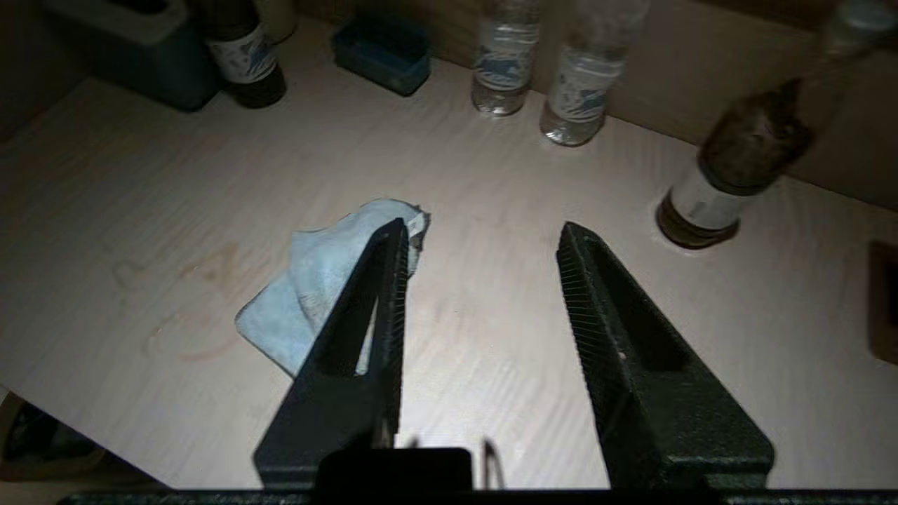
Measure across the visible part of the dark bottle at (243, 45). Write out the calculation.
Physical span: about 5.7 cm
Opposite edges: (215, 59), (265, 36)
Span in the image = sqrt((265 - 215)^2 + (59 - 36)^2) = 55 px
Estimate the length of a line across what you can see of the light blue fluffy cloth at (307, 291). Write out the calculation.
Physical span: about 19.1 cm
Opposite edges: (250, 342), (409, 204)
Span in the image = sqrt((409 - 250)^2 + (342 - 204)^2) = 211 px
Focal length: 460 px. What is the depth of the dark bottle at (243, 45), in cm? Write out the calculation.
Depth = focal length * physical span / span in the image = 460 * 5.7 / 55 = 47.7 cm
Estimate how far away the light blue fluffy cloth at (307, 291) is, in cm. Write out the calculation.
Depth = focal length * physical span / span in the image = 460 * 19.1 / 211 = 41.6 cm
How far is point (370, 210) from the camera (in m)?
0.445
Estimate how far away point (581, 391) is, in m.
0.387
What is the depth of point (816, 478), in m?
0.358
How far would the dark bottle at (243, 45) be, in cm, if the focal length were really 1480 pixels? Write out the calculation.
Depth = focal length * physical span / span in the image = 1480 * 5.7 / 55 = 153.4 cm
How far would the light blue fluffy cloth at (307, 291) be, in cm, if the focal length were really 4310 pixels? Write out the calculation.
Depth = focal length * physical span / span in the image = 4310 * 19.1 / 211 = 390.1 cm
